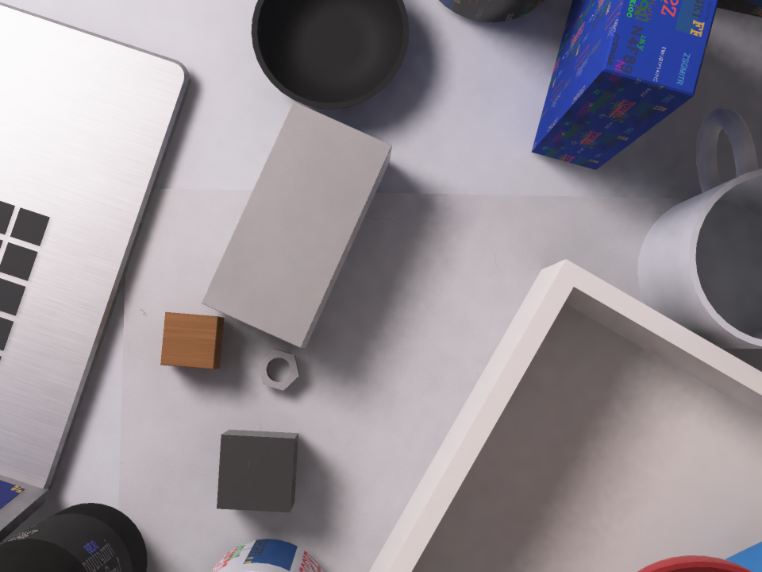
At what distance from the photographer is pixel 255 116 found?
624mm

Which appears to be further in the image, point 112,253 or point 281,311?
point 112,253

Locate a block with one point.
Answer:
[298,226]

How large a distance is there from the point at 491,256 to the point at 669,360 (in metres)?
0.107

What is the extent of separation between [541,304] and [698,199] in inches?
3.64

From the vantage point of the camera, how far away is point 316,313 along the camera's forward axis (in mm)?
570

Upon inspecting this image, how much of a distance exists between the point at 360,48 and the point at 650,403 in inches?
9.55

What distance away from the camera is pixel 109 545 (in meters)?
0.546

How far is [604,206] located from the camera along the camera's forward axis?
624 mm

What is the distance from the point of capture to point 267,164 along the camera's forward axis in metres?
0.573

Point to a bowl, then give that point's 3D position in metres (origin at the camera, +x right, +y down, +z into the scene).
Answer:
(330, 48), at (-0.027, -0.127, 0.623)

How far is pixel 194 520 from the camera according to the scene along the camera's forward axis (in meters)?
0.612

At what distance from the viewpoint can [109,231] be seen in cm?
60.8

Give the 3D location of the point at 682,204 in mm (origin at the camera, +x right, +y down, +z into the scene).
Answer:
(153, -41, 594)

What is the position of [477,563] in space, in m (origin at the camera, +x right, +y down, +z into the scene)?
(0.050, 0.145, 0.610)

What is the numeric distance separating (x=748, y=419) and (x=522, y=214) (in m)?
0.161

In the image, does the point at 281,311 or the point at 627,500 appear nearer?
the point at 281,311

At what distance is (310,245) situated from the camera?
0.571 metres
